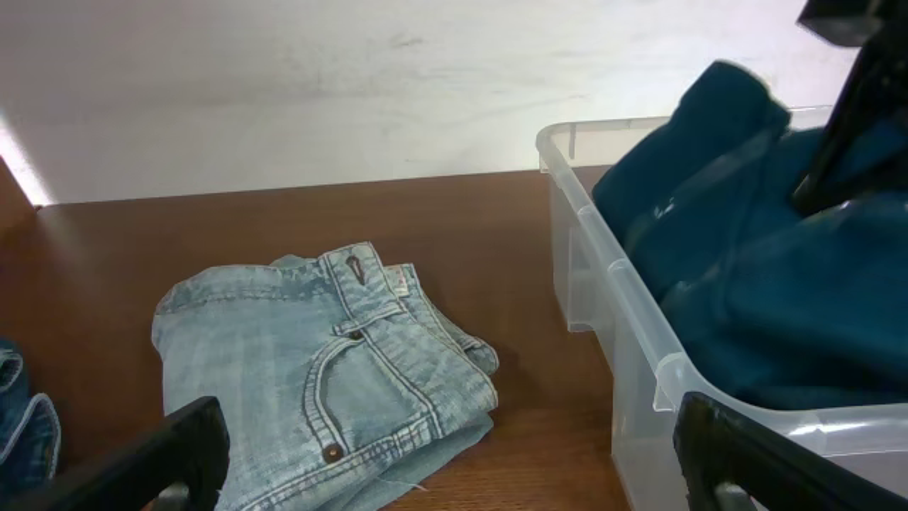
What is the remaining forward travel for the fingers to reach the teal garment @ x=776, y=284 in meters? Leave out the unit. Answer: 0.112
Is the container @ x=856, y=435 still farther away than 0.03 meters along the line the tool tip is pointing? (Y/N) Answer: N.
left or right of the gripper, the teal garment @ x=776, y=284? Answer: right
Looking at the image, is the container situated on the gripper's left or right? Answer: right
